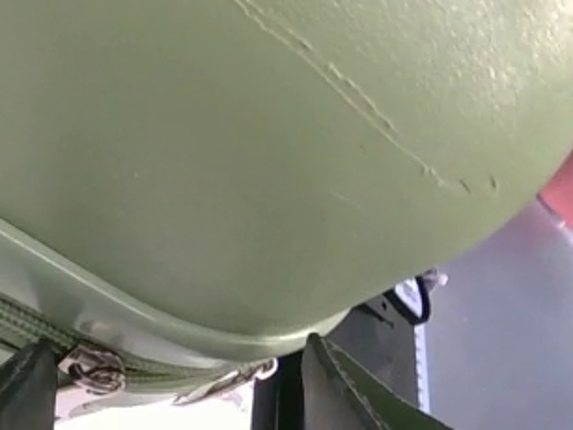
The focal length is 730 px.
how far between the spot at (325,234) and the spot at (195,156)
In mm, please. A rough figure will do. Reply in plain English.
distance from the spot at (325,234) to the spot at (195,156) is roughly 25 mm

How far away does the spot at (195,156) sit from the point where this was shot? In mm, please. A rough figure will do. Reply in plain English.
In this image, the depth of the spot at (195,156) is roughly 103 mm.

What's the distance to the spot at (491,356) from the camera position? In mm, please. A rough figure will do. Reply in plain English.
Relative to the camera, the spot at (491,356) sits at a depth of 631 mm.

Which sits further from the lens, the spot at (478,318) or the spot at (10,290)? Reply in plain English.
Measured from the camera, the farther of the spot at (10,290) and the spot at (478,318) is the spot at (478,318).

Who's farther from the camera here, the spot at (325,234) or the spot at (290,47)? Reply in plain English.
For the spot at (325,234) versus the spot at (290,47), the deeper object is the spot at (325,234).

